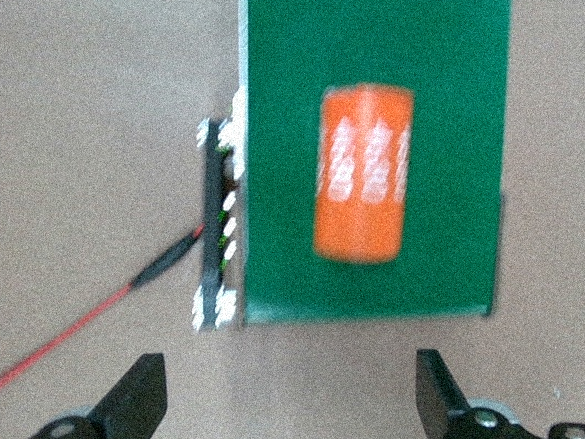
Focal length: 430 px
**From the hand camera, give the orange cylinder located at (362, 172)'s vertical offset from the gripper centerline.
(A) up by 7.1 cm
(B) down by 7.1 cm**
A

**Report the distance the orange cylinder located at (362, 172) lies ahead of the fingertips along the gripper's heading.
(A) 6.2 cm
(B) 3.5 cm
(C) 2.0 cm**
A

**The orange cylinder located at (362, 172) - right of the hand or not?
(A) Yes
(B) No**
A

